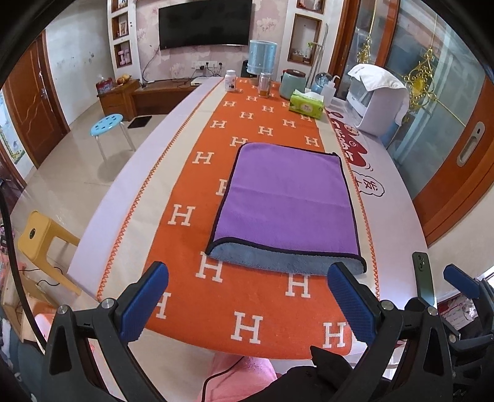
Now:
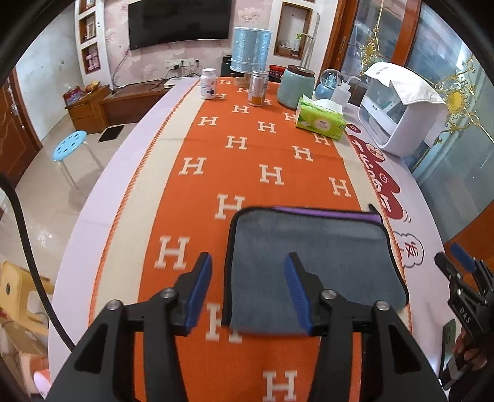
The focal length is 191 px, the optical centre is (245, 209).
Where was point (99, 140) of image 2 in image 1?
[129, 127]
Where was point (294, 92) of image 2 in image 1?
[289, 88]
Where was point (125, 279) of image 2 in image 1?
[172, 168]
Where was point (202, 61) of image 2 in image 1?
[224, 64]
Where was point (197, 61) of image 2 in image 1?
[220, 63]
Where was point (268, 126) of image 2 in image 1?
[268, 108]
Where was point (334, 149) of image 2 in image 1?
[314, 123]
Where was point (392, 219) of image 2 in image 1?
[353, 164]
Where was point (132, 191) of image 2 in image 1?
[180, 133]
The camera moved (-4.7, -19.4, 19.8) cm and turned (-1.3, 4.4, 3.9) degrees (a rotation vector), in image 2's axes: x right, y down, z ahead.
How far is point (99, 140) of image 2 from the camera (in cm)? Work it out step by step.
In image 1: (129, 127)
Lens distortion: too large to triangulate
Depth by eye ≈ 154.4 cm
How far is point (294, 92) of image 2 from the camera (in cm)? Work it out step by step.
In image 1: (289, 88)
Lens distortion: too large to triangulate
Depth by eye ≈ 49.5 cm
